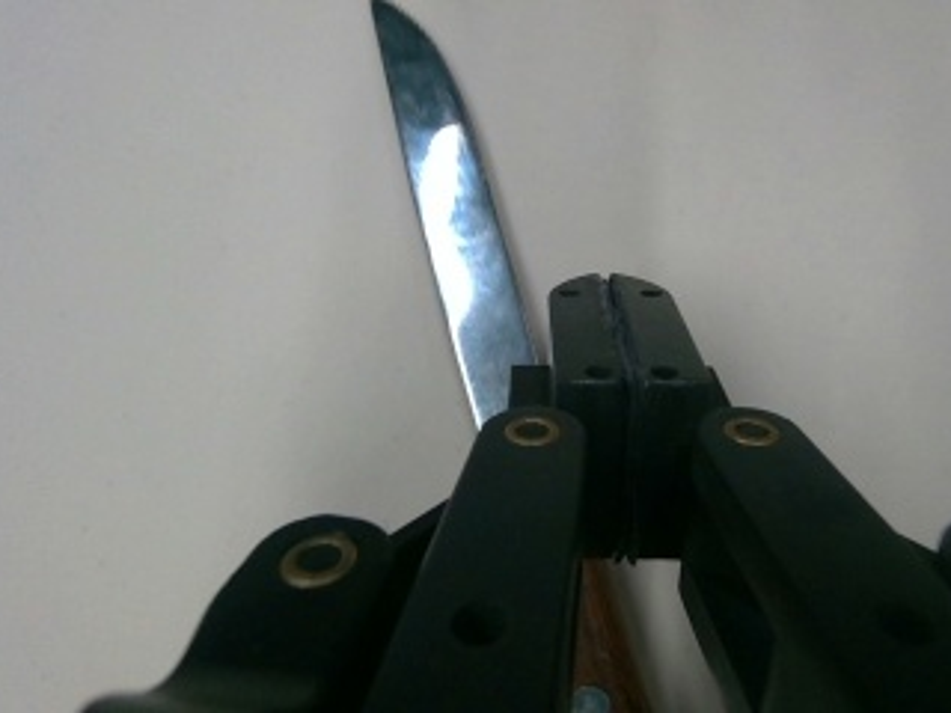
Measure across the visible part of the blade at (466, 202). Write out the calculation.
True span ≈ 1.4 cm
Endpoints: (420, 215), (492, 195)
Apparent span = sqrt((492 - 420)^2 + (215 - 195)^2) = 75 px
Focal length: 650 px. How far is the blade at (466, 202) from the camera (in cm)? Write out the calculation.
Distance from the camera = focal length * true span / apparent span = 650 * 1.4 / 75 = 12.1 cm
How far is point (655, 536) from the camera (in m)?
0.084
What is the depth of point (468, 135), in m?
0.127
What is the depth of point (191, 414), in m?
0.125
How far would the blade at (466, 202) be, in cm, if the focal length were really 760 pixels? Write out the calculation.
Distance from the camera = focal length * true span / apparent span = 760 * 1.4 / 75 = 14.2 cm
